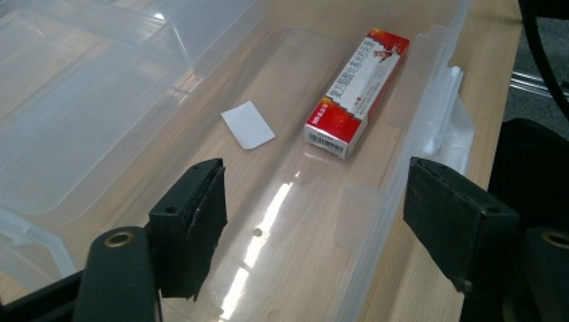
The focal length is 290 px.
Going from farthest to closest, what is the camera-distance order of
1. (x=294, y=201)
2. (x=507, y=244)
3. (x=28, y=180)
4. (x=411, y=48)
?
(x=411, y=48) → (x=28, y=180) → (x=294, y=201) → (x=507, y=244)

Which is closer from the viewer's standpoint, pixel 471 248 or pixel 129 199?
pixel 471 248

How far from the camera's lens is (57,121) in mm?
294

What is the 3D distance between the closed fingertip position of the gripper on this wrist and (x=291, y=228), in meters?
0.12

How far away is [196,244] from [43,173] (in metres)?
0.27

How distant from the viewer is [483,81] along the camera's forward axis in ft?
0.93

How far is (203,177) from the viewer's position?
8.5 centimetres

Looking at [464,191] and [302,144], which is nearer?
[464,191]

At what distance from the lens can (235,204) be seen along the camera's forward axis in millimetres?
235

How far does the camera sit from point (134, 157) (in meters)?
0.27

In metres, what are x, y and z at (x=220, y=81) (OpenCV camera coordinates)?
(-0.067, -0.084, 0.307)

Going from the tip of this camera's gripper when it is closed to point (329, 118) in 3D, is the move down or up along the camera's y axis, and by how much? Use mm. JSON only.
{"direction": "up", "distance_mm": 42}

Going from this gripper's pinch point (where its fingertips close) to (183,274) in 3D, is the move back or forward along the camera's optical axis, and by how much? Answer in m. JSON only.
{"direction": "back", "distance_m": 0.042}

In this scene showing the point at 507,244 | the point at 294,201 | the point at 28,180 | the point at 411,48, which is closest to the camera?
the point at 507,244

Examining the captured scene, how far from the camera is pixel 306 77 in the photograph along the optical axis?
0.993ft

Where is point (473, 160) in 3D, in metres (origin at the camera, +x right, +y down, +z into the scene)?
(0.157, -0.001, 0.241)

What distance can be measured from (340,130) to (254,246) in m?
0.11

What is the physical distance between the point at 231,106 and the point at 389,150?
15.4 centimetres

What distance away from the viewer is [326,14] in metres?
0.36

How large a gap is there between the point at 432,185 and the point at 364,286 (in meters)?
0.14

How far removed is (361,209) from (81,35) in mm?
397

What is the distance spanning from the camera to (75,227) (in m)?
0.23

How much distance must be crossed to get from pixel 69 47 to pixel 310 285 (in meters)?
0.39

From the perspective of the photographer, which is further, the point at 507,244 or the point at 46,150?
the point at 46,150

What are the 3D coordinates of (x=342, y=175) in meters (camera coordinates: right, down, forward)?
(0.048, 0.012, 0.243)

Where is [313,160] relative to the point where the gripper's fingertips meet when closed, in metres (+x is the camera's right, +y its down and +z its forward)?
(0.015, -0.008, 0.138)

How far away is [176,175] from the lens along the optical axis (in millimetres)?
253
